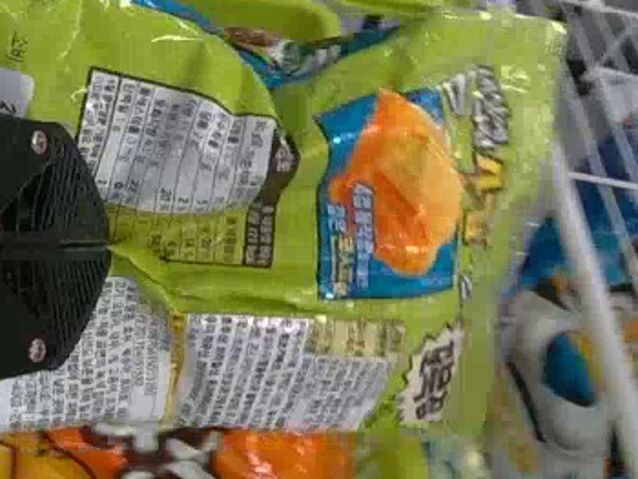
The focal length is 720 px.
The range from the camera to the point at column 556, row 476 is 0.482 meters.
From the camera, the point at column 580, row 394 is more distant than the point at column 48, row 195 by 0.321 meters.
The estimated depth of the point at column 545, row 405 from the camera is 0.496 meters.
